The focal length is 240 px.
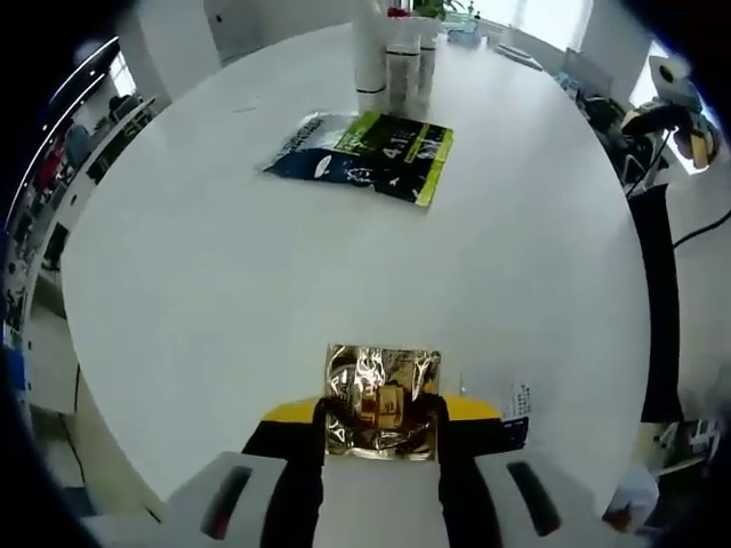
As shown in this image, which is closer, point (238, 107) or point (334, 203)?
point (334, 203)

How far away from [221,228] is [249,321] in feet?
0.289

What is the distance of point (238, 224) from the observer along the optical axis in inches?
6.50

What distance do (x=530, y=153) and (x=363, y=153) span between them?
19.3cm

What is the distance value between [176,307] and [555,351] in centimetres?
28.2

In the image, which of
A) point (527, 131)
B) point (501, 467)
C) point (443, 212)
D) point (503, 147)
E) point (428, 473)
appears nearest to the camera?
point (501, 467)

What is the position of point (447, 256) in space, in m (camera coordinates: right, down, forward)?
(0.047, -0.022, 0.153)

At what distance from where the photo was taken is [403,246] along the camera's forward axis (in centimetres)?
15.6

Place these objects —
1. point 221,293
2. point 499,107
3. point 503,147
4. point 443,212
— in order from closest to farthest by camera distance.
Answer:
point 221,293 → point 443,212 → point 503,147 → point 499,107

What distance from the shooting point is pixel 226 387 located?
123mm

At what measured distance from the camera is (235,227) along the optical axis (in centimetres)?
16.4

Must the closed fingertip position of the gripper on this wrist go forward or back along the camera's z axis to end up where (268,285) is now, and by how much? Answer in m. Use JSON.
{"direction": "forward", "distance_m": 0.022}

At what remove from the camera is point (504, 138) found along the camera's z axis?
0.210 metres

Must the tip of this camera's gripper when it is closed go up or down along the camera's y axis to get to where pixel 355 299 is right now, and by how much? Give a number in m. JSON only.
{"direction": "up", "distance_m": 0.044}

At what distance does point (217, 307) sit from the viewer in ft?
0.463

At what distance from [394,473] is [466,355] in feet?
0.266

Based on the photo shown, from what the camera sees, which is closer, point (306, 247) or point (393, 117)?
point (306, 247)

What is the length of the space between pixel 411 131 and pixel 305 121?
0.394ft

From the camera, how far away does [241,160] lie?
196 millimetres

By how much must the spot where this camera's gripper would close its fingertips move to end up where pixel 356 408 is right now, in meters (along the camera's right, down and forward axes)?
(-0.008, 0.015, -0.004)

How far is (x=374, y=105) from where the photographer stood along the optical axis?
0.194 meters

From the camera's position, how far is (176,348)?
130 mm

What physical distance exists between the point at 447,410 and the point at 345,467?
6.9cm

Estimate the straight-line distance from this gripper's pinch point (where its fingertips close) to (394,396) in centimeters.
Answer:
1.5

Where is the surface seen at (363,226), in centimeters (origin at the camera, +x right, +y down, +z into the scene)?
(-0.8, -4.3, 16.2)

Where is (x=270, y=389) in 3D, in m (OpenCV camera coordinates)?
(-0.062, 0.059, 0.124)

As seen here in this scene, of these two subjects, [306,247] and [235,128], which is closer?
[306,247]
